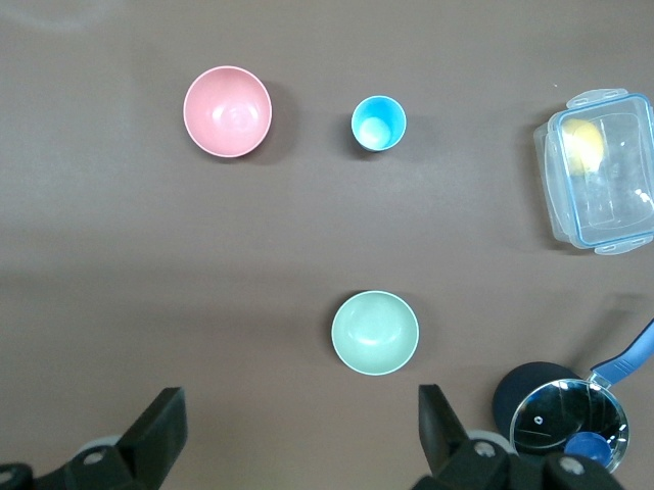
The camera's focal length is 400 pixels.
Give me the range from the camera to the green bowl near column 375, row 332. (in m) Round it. approx. 0.65 m
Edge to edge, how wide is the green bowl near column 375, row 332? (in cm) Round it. approx. 14 cm
